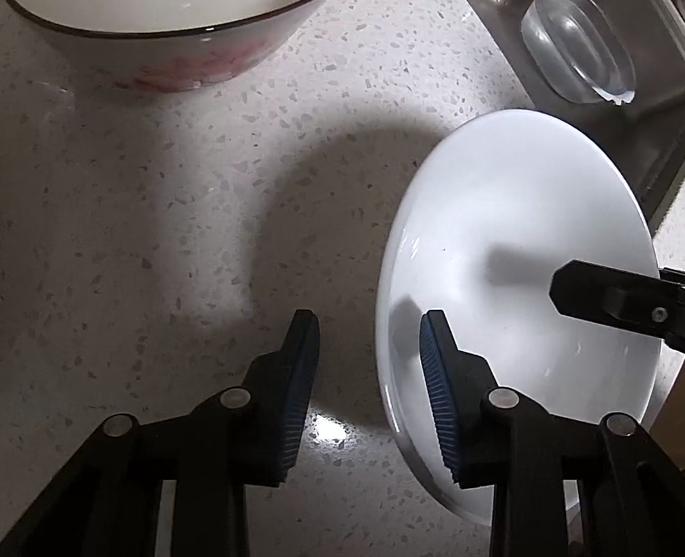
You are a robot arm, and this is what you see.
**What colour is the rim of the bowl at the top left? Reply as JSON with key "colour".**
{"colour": "black"}

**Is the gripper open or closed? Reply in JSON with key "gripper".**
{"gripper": "open"}

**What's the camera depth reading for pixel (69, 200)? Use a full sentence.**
The photo places pixel (69, 200) at a depth of 13.4 cm.

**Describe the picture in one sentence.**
A black gripper reaches towards a tilted white dish above a speckled countertop, with a dark-rimmed bowl nearby and a clear container in a metal sink.

